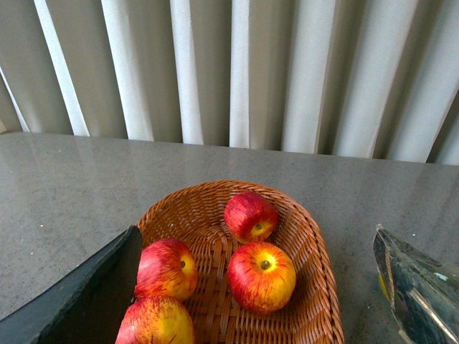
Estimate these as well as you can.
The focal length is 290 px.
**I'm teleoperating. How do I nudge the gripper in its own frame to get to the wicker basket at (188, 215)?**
Left 6.9 cm, down 19.6 cm, forward 26.5 cm.

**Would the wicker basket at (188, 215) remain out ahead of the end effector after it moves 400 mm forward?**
No.

